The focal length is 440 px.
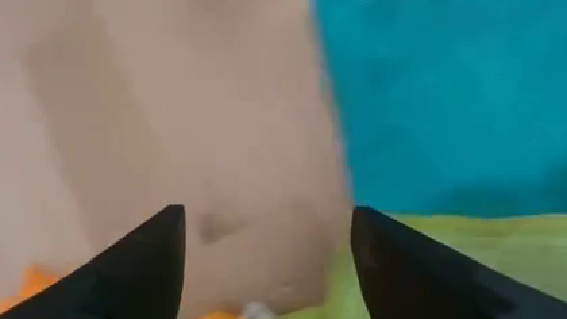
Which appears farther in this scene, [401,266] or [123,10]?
[123,10]

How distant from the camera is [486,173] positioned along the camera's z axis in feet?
0.514

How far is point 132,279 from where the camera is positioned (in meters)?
0.063

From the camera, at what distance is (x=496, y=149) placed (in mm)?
160

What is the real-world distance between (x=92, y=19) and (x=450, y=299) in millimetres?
214

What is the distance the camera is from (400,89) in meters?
0.180

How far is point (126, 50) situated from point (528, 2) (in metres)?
0.179

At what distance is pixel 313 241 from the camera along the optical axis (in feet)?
0.617

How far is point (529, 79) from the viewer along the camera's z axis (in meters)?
0.170

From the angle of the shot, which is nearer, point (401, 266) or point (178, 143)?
point (401, 266)

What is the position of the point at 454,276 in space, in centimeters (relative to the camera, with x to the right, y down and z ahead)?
(2.7, 1.8, 7.2)

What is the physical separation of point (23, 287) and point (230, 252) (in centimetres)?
10.4

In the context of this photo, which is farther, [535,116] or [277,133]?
[277,133]

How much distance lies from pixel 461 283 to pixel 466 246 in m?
0.066

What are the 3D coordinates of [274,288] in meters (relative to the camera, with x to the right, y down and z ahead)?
(-0.004, 0.055, 0.187)

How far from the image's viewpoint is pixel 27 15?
0.221 m

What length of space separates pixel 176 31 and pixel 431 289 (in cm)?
17.7

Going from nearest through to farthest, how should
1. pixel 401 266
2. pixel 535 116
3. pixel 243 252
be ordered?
pixel 401 266, pixel 535 116, pixel 243 252

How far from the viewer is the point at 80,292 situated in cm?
5.8

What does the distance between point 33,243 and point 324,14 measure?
17.6 cm

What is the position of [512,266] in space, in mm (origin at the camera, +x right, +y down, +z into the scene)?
(61, 29, 124)

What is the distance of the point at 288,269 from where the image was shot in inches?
7.38

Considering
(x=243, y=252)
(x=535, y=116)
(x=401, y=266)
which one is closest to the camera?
(x=401, y=266)
